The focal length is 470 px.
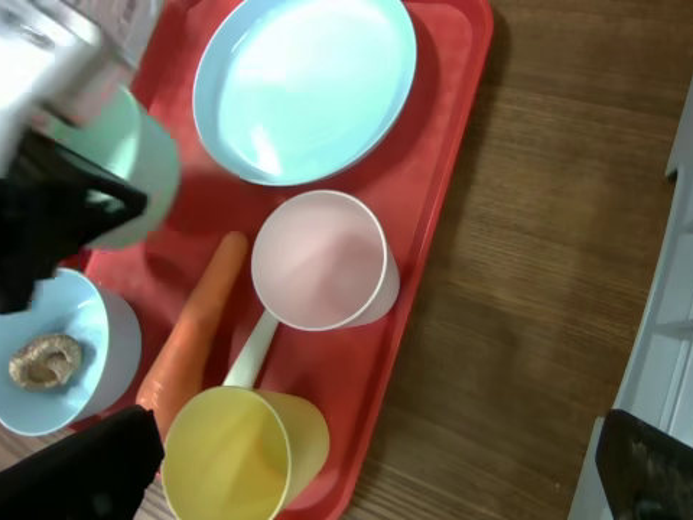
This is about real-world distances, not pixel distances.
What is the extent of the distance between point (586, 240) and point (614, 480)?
0.230 m

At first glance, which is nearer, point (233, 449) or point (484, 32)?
point (233, 449)

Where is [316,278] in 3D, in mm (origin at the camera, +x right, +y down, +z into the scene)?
(-19, 12, 314)

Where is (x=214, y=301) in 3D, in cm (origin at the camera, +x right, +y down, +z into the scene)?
(-9.4, 3.0, 34.2)

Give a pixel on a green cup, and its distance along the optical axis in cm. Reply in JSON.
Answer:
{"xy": [149, 174], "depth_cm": 32.0}

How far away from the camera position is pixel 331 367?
0.320 m

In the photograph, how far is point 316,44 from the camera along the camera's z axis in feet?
1.251

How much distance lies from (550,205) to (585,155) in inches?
1.60

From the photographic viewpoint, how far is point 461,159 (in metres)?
0.325

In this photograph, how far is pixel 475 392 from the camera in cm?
28.9

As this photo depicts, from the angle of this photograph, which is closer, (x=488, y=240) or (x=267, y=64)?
(x=488, y=240)

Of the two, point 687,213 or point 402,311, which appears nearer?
point 687,213

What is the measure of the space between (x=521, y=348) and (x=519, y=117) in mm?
158

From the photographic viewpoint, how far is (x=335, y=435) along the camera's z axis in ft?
1.013

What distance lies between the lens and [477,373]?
0.291 metres

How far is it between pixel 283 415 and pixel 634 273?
0.725 feet

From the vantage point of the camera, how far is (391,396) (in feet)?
1.003

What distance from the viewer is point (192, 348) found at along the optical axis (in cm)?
33.4
